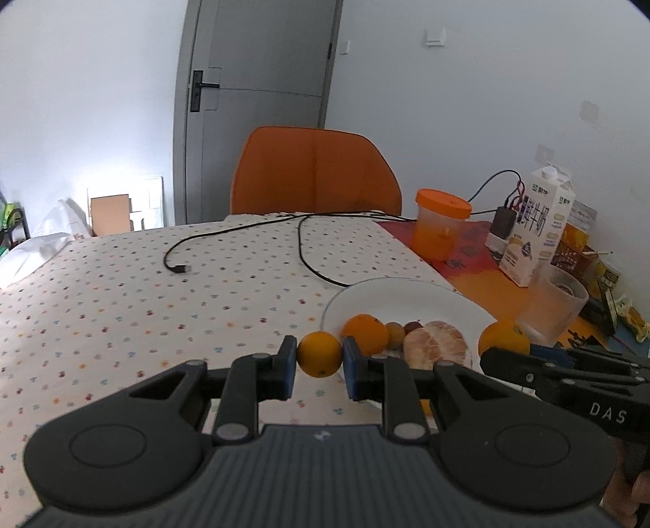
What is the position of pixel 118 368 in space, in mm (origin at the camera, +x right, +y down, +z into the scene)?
(-185, 88, 220)

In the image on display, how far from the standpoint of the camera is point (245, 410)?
69mm

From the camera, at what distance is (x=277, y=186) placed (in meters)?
0.717

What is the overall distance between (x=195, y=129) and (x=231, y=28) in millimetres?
605

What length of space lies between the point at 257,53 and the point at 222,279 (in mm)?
1526

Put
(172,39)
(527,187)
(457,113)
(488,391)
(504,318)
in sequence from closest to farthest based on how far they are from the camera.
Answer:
(488,391) → (504,318) → (527,187) → (457,113) → (172,39)

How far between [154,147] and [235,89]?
0.529 meters

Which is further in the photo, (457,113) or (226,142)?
(226,142)

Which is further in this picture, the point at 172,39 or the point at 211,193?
the point at 211,193

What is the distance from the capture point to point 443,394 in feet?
0.263

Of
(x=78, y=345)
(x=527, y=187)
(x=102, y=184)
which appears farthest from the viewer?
(x=102, y=184)

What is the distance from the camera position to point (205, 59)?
1.199 m

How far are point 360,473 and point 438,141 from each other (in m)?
1.145

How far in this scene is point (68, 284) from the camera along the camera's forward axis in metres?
0.300

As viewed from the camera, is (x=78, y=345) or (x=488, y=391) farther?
(x=78, y=345)

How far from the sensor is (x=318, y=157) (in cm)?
78.4

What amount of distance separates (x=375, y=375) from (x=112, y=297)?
33.6 centimetres

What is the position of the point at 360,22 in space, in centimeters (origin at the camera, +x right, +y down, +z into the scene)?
(20.4, -132.4, 119.8)

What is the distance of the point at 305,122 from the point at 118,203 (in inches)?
45.73

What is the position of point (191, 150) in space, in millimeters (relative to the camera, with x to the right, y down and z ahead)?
(-701, -651, 1435)

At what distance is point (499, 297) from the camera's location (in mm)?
429

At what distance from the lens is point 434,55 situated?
2.878ft

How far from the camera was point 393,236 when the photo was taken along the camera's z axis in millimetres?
569
